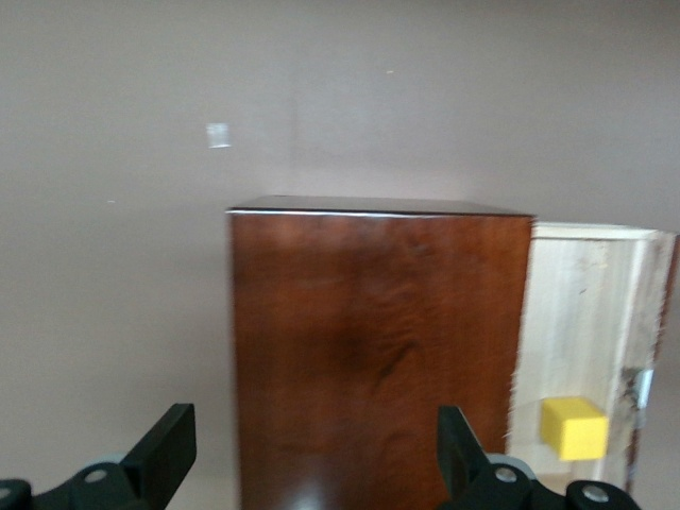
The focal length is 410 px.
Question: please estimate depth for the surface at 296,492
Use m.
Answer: It's 0.387 meters away.

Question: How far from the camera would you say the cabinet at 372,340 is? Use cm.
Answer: Roughly 36.1 centimeters from the viewpoint.

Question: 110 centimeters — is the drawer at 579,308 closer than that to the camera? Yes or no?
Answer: Yes

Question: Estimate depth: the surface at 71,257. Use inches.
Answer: 21.4 inches, roughly.

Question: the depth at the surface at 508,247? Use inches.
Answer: Approximately 13.7 inches.

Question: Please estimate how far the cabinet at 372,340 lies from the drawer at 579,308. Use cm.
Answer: About 26.5 centimeters, straight-line.

